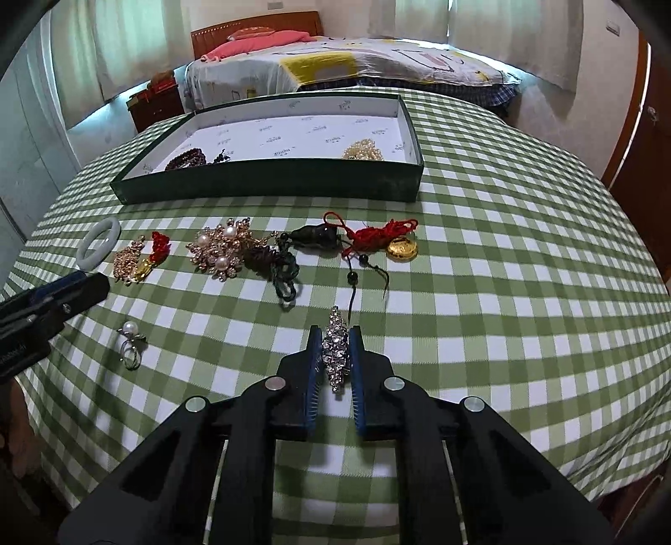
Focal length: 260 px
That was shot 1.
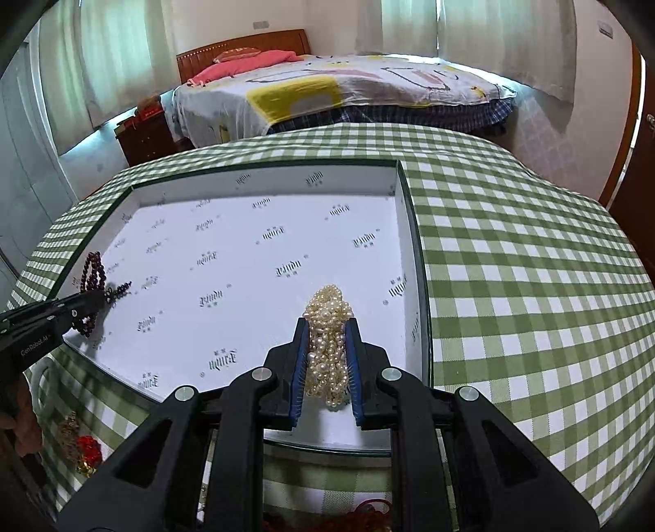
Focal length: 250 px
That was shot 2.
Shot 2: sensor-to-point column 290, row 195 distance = 234 mm.
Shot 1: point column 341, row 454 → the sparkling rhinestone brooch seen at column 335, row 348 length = 52 mm.
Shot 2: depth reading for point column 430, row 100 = 648 mm.
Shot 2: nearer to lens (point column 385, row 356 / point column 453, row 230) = Point column 385, row 356.
